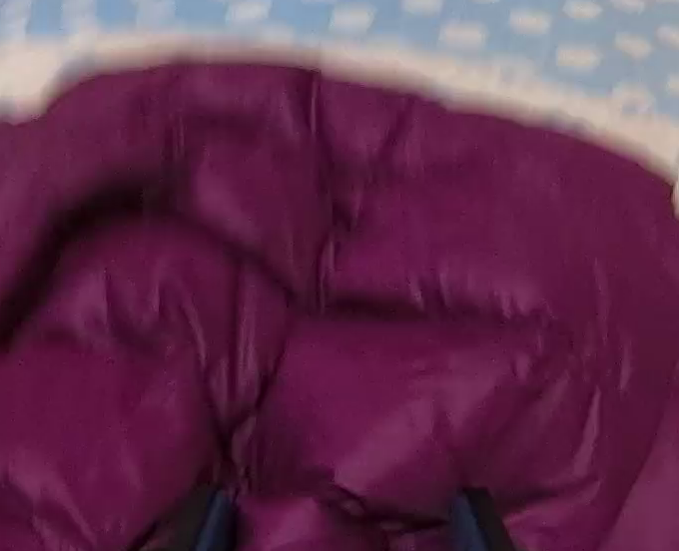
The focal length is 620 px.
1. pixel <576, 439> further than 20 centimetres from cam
nope
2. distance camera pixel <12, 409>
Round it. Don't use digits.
twelve centimetres
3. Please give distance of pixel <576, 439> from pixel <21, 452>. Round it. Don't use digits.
twelve centimetres
